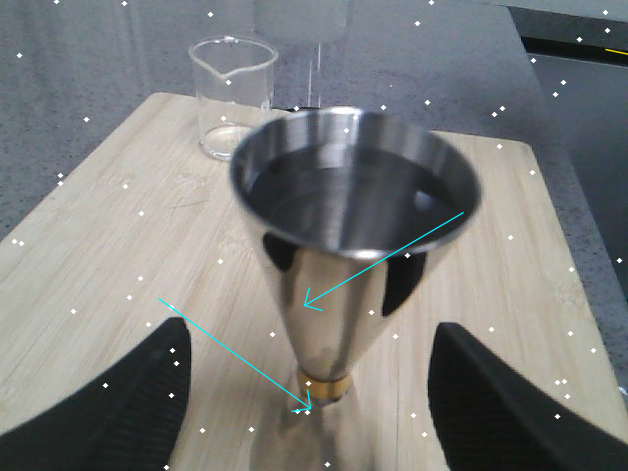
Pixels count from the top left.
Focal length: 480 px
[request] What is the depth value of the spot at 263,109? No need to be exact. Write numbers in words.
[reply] two hundred eighty-six millimetres
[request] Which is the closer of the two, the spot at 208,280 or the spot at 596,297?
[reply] the spot at 208,280
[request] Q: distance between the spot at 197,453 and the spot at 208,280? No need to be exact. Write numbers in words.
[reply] seventy-eight millimetres
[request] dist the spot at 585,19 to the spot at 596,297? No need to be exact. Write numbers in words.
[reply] five hundred seventy-two millimetres
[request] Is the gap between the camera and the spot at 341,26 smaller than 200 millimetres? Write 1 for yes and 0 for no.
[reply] 0
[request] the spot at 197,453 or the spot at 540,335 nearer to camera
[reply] the spot at 197,453
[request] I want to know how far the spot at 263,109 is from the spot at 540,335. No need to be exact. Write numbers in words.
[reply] one hundred eighty-eight millimetres
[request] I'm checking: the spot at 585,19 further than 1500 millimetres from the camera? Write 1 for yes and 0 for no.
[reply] 0
